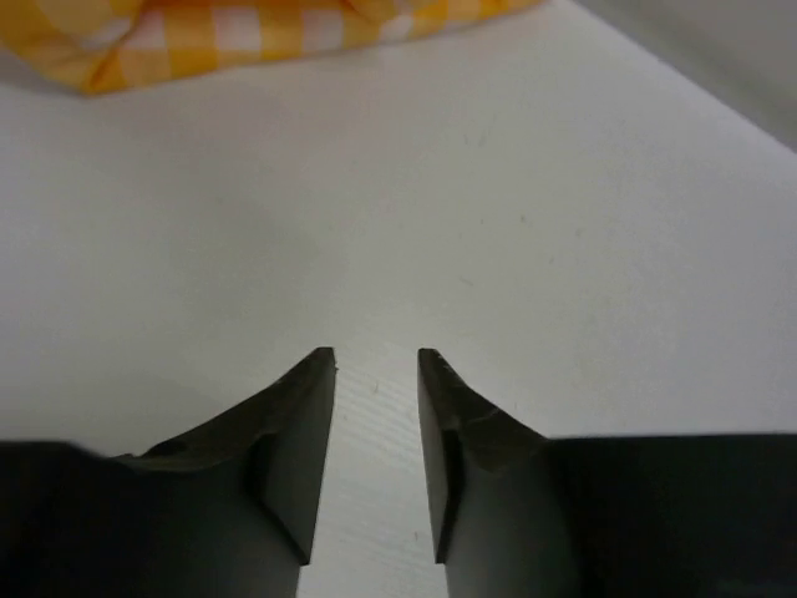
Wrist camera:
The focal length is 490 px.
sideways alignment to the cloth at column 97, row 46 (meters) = left: 0.144
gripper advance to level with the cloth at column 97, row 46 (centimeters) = 16.8
